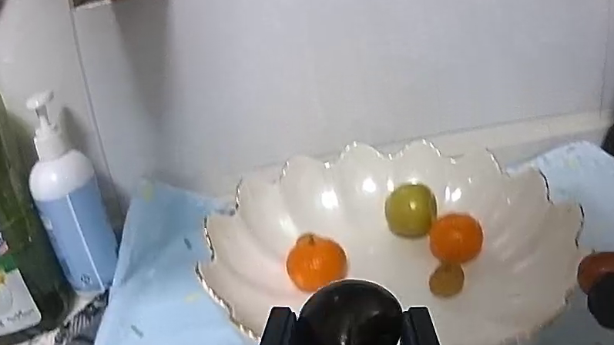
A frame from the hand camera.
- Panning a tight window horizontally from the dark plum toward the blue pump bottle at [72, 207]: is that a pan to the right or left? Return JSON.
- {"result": "left"}
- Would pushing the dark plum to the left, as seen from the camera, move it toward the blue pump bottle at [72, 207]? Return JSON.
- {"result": "yes"}
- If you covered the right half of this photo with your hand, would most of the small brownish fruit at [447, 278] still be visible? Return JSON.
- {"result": "no"}
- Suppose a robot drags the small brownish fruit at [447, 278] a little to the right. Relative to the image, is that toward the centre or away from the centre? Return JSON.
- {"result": "away from the centre"}
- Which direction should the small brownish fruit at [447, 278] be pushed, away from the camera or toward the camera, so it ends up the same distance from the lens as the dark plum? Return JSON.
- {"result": "toward the camera"}
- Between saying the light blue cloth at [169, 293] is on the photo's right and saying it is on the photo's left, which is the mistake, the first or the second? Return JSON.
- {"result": "the first"}
